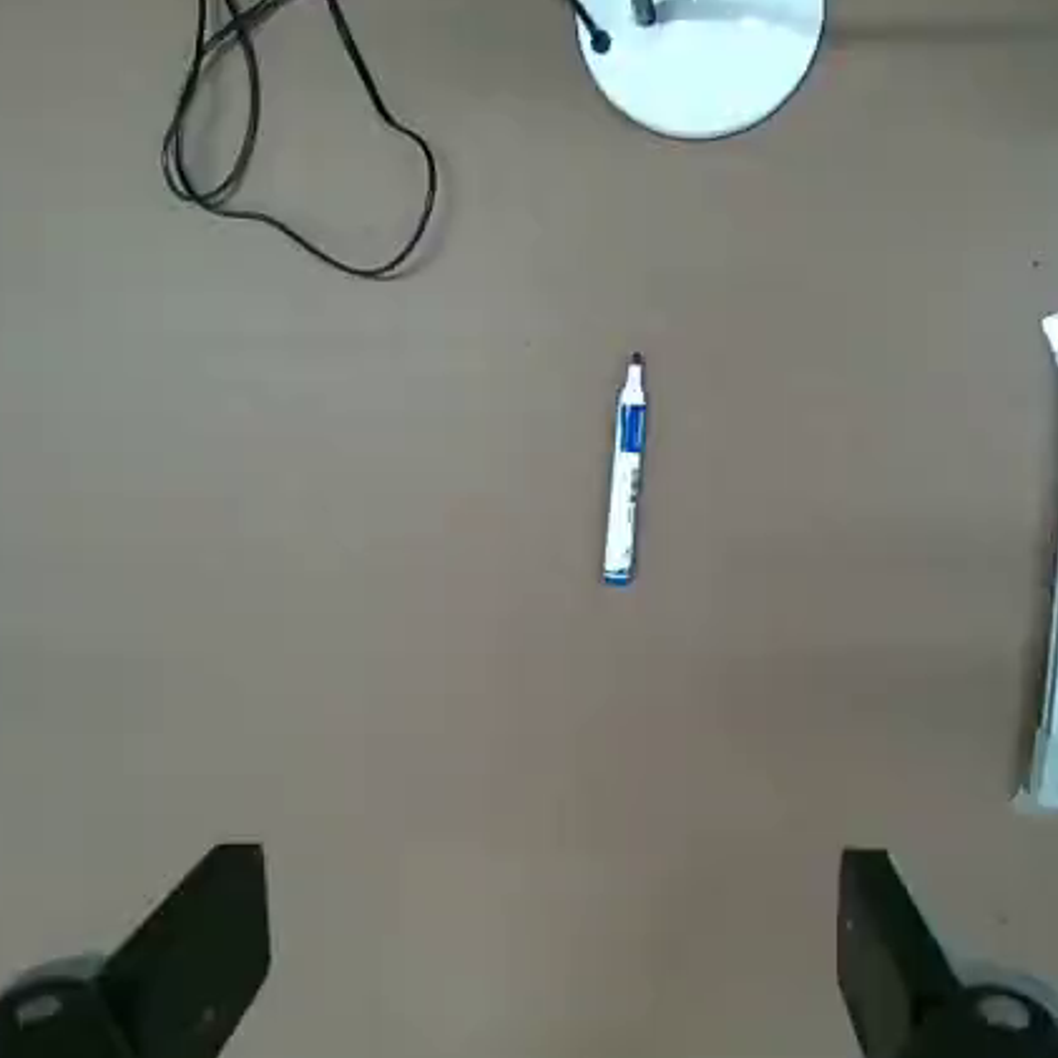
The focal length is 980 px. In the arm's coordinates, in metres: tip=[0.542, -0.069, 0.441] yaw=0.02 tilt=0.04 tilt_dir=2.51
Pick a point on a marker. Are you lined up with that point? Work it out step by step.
Marker: at (632, 400)
Spot straight below the gripper: (630, 555)
Error right in the image ≈ 0.001 m
Error up in the image ≈ 0.093 m
Image right, in the arm's axes = (cos(yaw), sin(yaw)) = (cos(0.02), sin(0.02)) = (1.000, 0.020)
Image up, in the arm's axes = (-sin(yaw), cos(yaw)) = (-0.020, 1.000)
Move = error right × image right + error up × image up = 0.001 × (1.000, 0.020) + 0.093 × (-0.020, 1.000) = (-0.001, 0.093) m
Target = tip + move = (0.542, -0.069) + (-0.001, 0.093) = (0.541, 0.024) m
Distance to move = √((-0.001)² + 0.093²) = 0.093 m
Lined up (within 0.02 m)? 0.093 ≥ 0.02, so no
